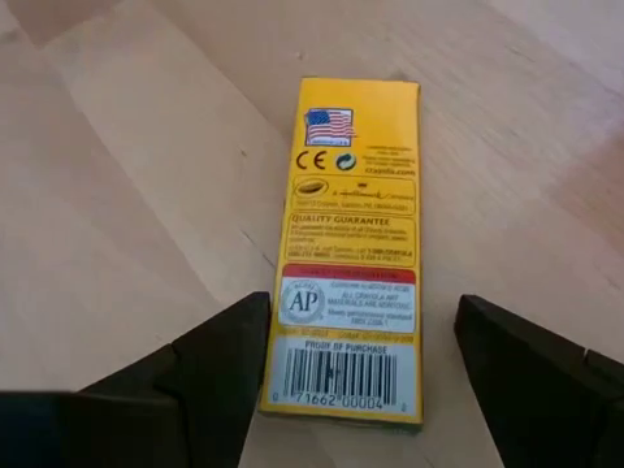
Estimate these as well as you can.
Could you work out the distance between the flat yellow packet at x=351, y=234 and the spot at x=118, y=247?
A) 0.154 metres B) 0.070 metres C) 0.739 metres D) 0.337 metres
B) 0.070 metres
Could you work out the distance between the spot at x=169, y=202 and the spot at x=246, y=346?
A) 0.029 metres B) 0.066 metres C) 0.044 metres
B) 0.066 metres
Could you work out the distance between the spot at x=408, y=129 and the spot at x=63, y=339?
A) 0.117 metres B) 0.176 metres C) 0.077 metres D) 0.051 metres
A) 0.117 metres
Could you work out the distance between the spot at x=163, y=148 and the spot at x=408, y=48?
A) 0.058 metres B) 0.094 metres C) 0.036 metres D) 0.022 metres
B) 0.094 metres
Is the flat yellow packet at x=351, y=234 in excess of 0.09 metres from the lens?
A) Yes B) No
A) Yes
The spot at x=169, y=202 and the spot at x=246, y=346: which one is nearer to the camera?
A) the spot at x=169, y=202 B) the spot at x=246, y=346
B) the spot at x=246, y=346
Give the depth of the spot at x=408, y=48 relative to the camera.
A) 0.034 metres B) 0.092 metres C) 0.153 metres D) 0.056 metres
C) 0.153 metres
